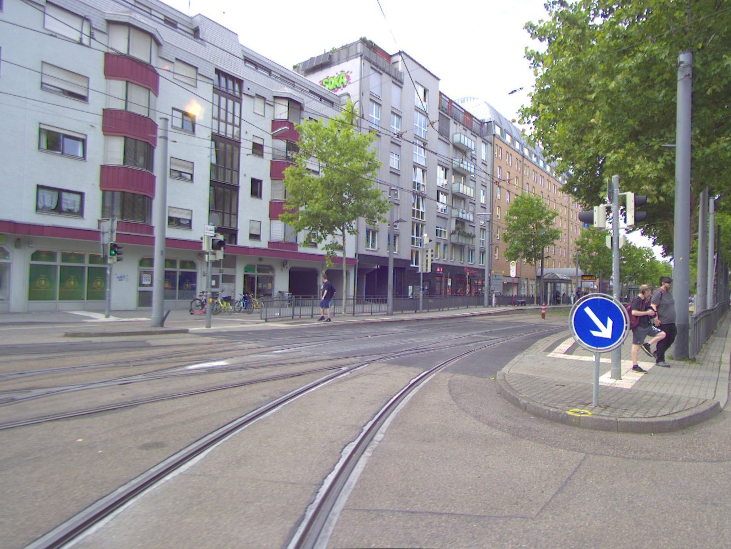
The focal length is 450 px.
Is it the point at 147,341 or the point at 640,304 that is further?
the point at 147,341

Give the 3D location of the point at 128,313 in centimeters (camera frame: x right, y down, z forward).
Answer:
(-1097, 176, 2160)

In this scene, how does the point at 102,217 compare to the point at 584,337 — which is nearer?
the point at 584,337

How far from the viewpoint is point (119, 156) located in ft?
78.8

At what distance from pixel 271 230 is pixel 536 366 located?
85.0 feet

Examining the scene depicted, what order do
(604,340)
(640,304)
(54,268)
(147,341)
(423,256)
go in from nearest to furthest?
(604,340) < (640,304) < (147,341) < (54,268) < (423,256)

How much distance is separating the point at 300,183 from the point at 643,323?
15085mm

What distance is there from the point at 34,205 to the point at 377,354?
20.3 metres

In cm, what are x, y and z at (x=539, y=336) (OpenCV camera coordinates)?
(533, 181, 1345)

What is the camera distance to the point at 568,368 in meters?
8.59

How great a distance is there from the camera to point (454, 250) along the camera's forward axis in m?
53.7

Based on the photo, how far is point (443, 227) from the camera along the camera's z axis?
51743 mm

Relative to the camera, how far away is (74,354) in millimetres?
8975

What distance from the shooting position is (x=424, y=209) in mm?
48394

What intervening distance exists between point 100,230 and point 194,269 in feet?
22.7

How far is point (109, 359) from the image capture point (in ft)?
27.9

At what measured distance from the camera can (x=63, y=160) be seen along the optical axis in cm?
2260

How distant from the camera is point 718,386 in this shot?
6.86 metres

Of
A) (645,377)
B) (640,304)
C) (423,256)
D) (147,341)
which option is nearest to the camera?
(645,377)

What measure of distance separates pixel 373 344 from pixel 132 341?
569 cm

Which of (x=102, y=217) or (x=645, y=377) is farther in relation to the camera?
(x=102, y=217)

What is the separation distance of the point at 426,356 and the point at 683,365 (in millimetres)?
5284

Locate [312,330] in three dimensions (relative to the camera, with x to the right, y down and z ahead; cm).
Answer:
(-172, 177, 1482)
